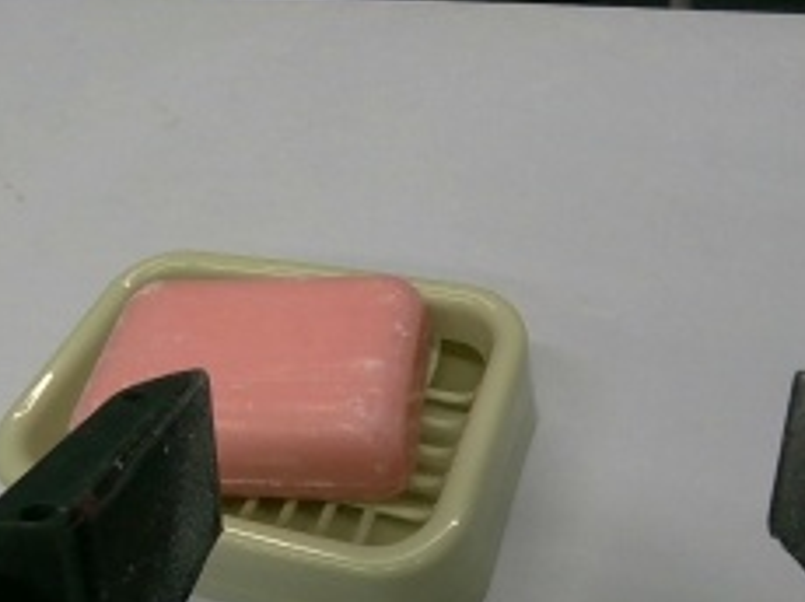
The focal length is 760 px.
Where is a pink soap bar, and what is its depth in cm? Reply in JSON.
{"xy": [306, 344], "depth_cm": 17.1}
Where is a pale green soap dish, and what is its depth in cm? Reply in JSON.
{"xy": [365, 572], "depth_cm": 15.1}
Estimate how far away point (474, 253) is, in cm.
25.3
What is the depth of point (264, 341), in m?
0.17
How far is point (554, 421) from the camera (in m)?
0.21
